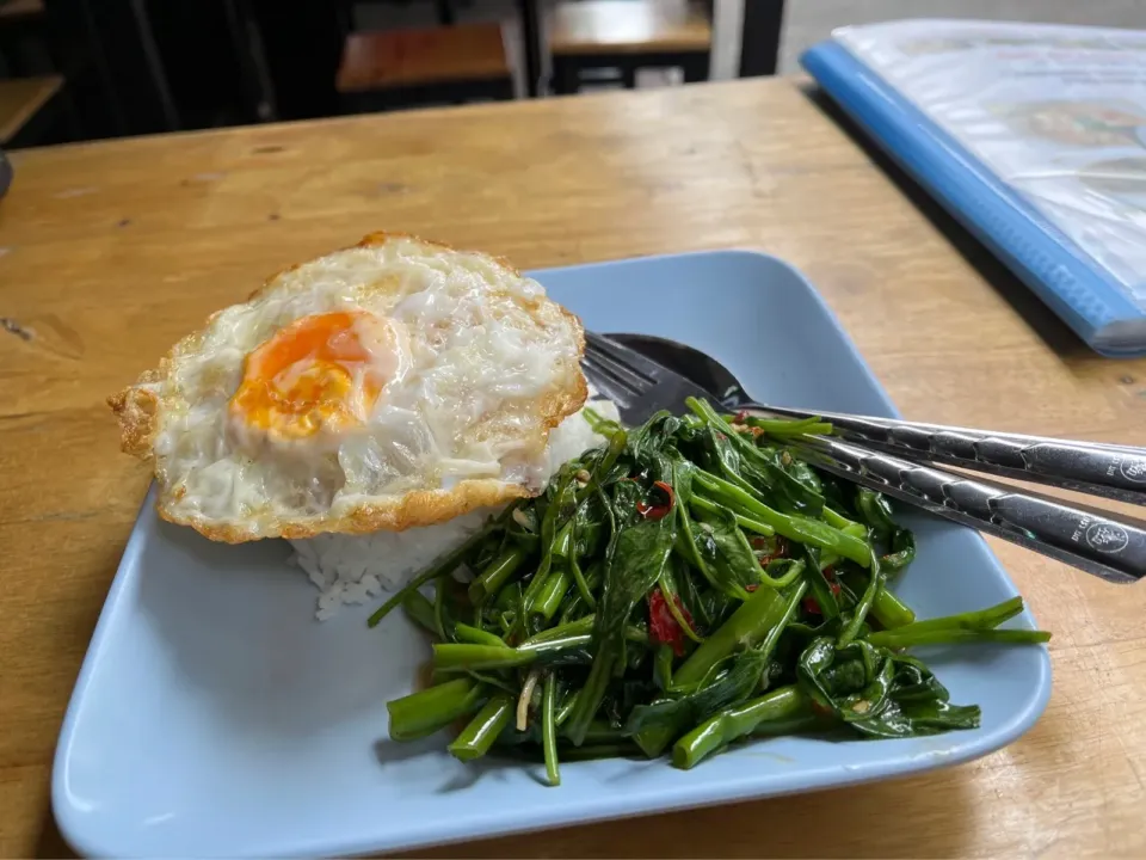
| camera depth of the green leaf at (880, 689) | 262 millimeters. |
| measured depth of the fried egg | 306 millimeters. |
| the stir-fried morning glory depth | 277 millimeters. |
